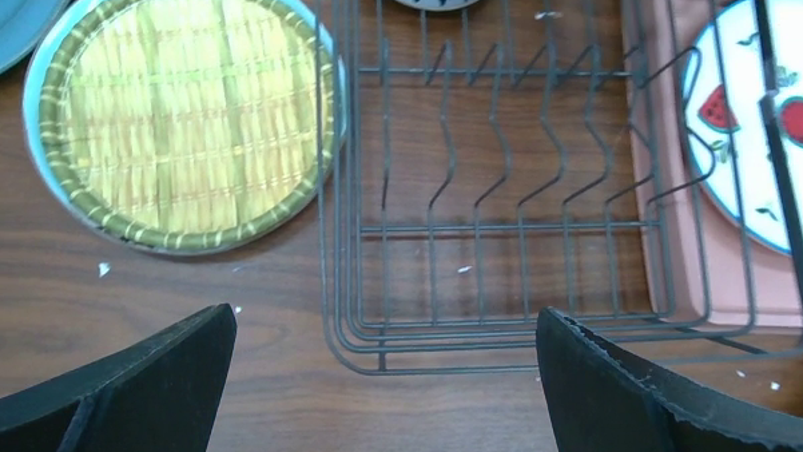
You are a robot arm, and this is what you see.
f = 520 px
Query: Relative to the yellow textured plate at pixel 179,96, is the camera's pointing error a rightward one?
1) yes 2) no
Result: 1
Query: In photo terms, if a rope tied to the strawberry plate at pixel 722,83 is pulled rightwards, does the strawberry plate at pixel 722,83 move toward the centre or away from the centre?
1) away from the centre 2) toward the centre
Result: 1
